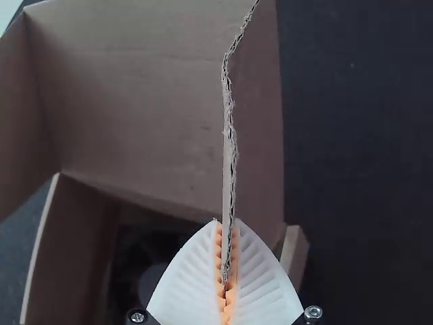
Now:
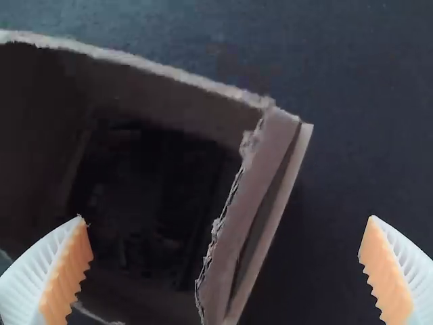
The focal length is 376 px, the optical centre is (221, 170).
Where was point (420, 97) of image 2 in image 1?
[417, 137]
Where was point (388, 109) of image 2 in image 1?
[384, 165]
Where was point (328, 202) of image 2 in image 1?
[336, 284]
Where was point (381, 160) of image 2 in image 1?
[384, 226]
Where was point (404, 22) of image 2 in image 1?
[386, 46]
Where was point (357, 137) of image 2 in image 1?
[356, 208]
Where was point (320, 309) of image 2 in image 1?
out of view
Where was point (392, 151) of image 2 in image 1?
[395, 211]
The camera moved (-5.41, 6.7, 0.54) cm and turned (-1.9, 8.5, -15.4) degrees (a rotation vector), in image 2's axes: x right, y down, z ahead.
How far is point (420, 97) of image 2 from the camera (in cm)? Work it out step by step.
Same point in image 1: (417, 137)
Lens distortion: too large to triangulate
Depth ≈ 28.4 cm
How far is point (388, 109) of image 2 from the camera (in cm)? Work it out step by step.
Same point in image 1: (384, 165)
Lens distortion: too large to triangulate
Depth ≈ 28.1 cm
